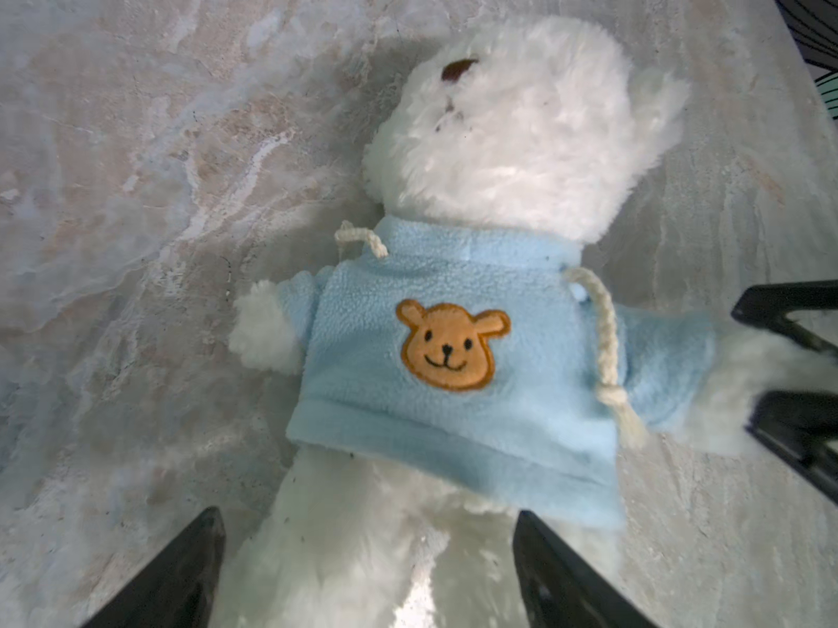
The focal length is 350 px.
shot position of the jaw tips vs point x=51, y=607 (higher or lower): higher
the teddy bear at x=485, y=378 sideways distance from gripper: right by 4.1 centimeters
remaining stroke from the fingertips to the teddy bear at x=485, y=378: 3.6 centimeters
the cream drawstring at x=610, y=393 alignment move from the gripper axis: right by 8.5 centimeters, up by 1.3 centimeters
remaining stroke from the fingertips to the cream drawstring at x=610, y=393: 3.5 centimeters
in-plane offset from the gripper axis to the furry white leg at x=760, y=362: right by 13.6 centimeters, up by 2.2 centimeters
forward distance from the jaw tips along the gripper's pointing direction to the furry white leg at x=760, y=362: 3.9 centimeters
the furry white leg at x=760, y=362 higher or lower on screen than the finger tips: higher
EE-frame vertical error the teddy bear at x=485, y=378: up by 1.9 centimeters
